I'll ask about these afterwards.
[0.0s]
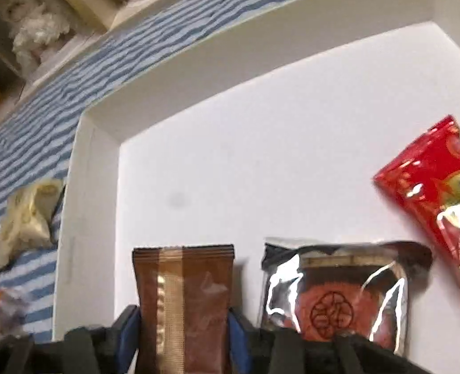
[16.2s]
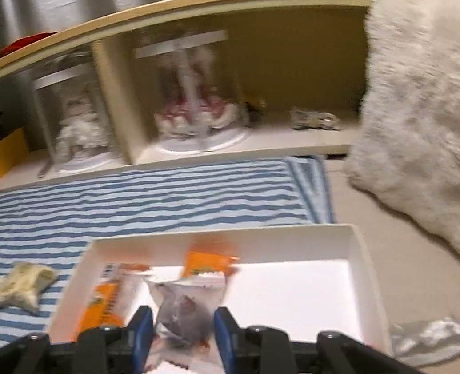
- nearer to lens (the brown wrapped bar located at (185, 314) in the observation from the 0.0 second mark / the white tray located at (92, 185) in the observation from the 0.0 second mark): brown wrapped bar
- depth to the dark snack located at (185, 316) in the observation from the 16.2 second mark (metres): 0.128
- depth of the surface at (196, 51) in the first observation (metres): 0.242
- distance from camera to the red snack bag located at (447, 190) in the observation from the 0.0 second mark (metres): 0.133
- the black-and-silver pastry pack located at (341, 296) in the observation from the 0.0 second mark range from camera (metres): 0.129
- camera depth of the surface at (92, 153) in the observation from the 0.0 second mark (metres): 0.260
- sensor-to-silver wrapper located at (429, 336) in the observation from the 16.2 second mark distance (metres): 0.268
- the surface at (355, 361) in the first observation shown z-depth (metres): 0.070
